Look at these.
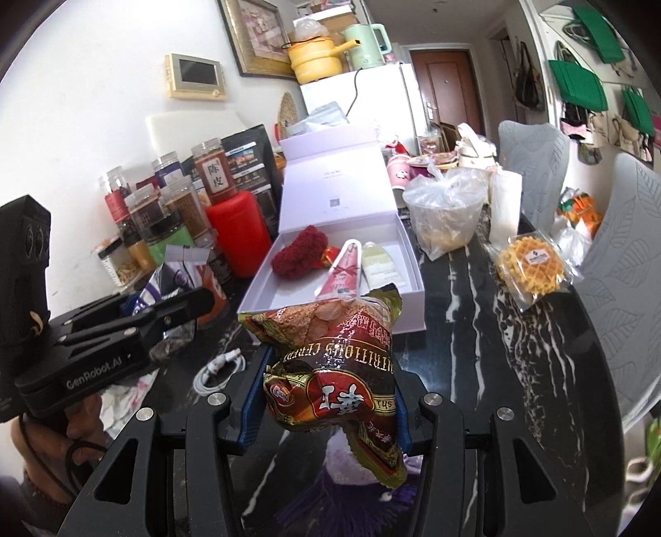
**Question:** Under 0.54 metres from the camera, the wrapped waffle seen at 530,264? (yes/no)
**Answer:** yes

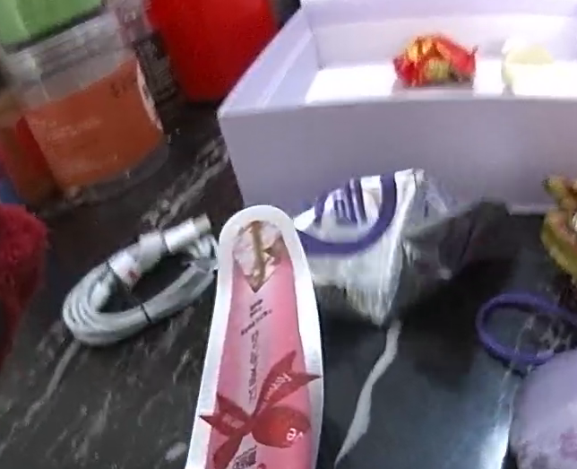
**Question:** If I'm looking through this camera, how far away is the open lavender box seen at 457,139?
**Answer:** 0.232 metres

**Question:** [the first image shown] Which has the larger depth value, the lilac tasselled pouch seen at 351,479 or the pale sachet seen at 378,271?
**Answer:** the pale sachet

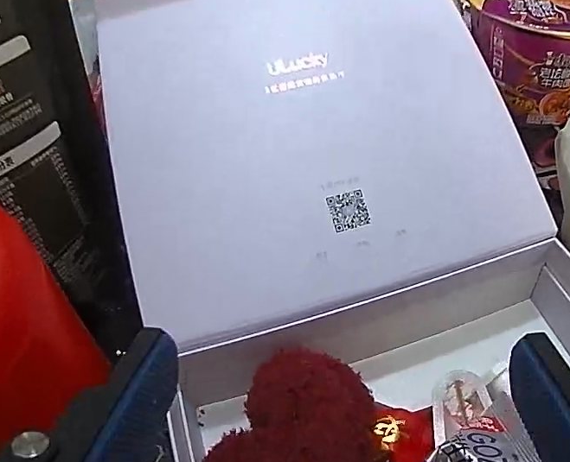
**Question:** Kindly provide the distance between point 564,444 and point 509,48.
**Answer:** 0.376 metres

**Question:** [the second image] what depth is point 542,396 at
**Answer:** 0.133 metres

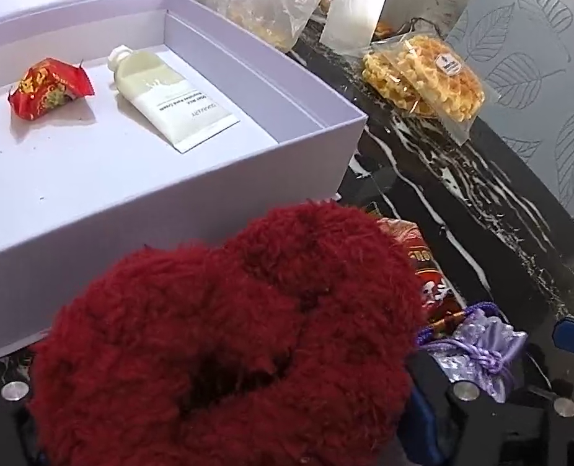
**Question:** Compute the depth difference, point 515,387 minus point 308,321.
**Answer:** 0.038 metres

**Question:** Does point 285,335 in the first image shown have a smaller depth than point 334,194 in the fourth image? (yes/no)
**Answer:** yes

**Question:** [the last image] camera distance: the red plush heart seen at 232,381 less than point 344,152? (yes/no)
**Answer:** yes

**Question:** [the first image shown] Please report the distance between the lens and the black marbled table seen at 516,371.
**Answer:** 0.195 metres

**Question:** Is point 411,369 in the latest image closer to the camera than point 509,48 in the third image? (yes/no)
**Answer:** yes

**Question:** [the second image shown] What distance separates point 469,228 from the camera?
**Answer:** 0.188 metres

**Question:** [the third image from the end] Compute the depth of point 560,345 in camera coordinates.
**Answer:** 0.177 metres

